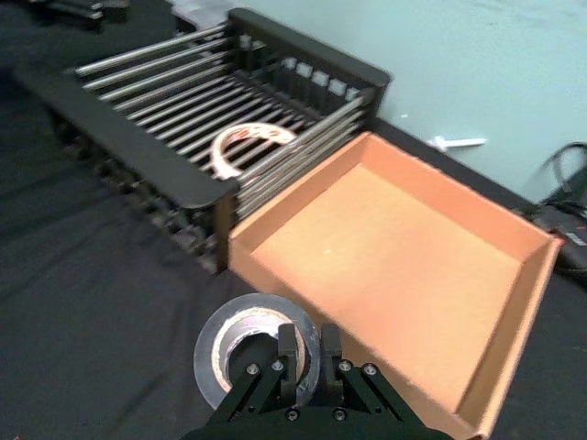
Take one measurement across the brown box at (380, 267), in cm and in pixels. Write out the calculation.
Physical size ≈ 20.3 cm
Opposite edges: (268, 202), (522, 349)
Apparent size = √((522 - 268)² + (349 - 202)²) = 293 px
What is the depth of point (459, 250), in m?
0.34
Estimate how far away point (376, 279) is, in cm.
30.0
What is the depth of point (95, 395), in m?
0.22
